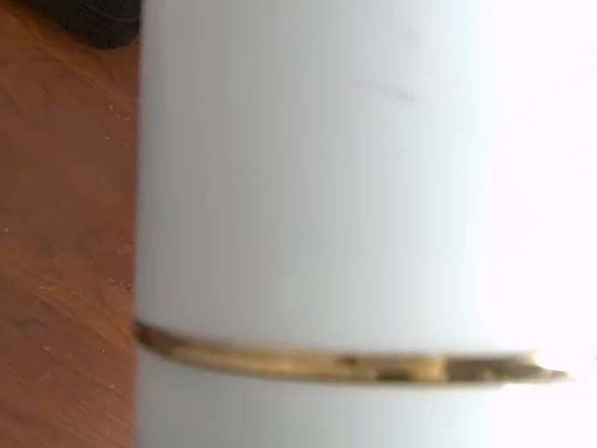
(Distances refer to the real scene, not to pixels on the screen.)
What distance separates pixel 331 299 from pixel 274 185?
11 mm

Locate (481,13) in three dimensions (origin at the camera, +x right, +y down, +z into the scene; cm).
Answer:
(1.6, -1.7, 5.1)

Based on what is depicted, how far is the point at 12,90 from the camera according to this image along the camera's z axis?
46.0 cm

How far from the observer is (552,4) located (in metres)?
0.05

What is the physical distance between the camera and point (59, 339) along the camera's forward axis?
0.43 meters

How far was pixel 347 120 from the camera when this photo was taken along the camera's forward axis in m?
0.05

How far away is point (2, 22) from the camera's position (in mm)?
472

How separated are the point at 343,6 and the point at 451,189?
0.02m

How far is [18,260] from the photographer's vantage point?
1.413ft

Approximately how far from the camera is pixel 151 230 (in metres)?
0.07

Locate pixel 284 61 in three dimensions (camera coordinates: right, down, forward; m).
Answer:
(-0.001, -0.014, 0.054)

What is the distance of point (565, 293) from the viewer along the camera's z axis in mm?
53

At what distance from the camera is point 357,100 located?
5.2cm

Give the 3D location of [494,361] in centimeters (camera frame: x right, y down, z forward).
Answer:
(1.8, 1.1, 5.2)
